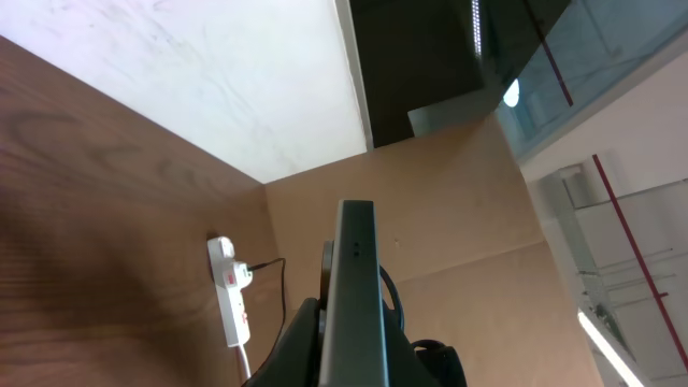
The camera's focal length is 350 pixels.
Between the phone at pixel (x=357, y=281) and the surface at (x=671, y=203), which is nearer the lens?
=> the phone at pixel (x=357, y=281)
How far from the camera would you say the surface at (x=91, y=51) is in centimetres?
=> 42.9cm
How far away from the viewer does the surface at (x=362, y=216) sit in centimetres?
=> 10.7cm
How far is the surface at (x=388, y=128) from me, looking through this camera in centimetres?
=> 98.7cm
Tell me the distance from the viewpoint to the surface at (x=174, y=52). Give it in centimetres.
=> 47.2cm
what's the real distance the phone at pixel (x=357, y=281) to the surface at (x=174, y=52)
Give it in centimetres.
=> 50.2cm
Depth reading at the surface at (x=443, y=185) in centimetres?
=> 104.3cm
